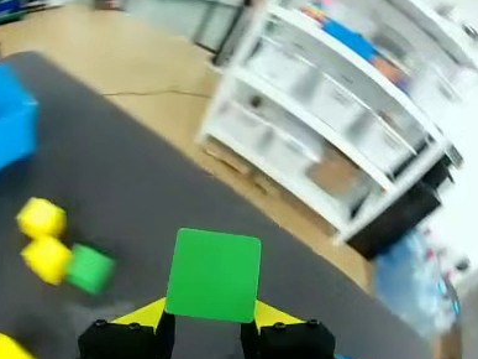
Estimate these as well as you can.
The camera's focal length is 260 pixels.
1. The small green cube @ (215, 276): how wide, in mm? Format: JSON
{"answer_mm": 30}
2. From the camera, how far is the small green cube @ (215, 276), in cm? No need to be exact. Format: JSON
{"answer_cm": 8}
